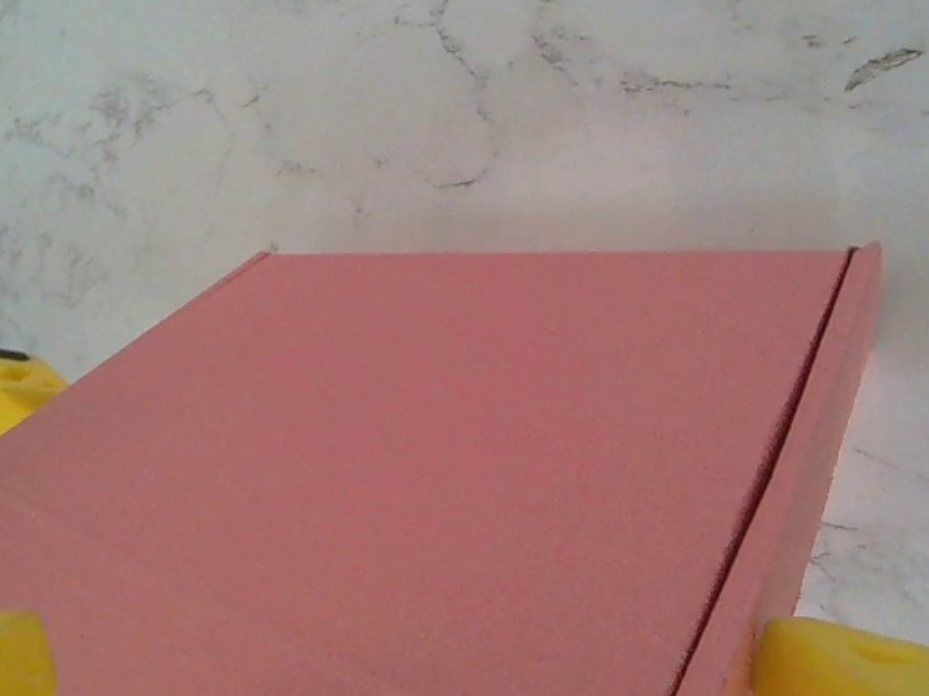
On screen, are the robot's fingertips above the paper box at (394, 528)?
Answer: no
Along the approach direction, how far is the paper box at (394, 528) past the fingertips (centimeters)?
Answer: 2.7
